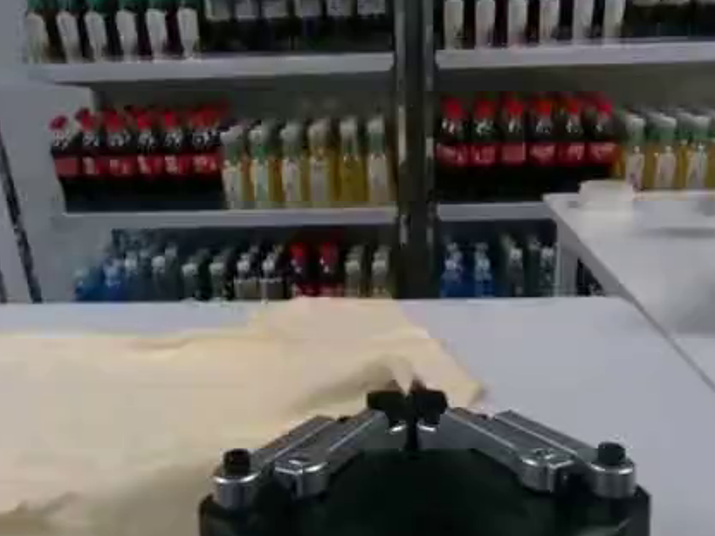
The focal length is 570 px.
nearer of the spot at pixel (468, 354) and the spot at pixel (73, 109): The spot at pixel (468, 354)
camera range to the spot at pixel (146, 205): 1.5 meters
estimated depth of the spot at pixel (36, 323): 0.7 meters
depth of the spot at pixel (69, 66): 1.4 meters
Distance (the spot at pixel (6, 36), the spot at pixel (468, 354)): 2.0 meters
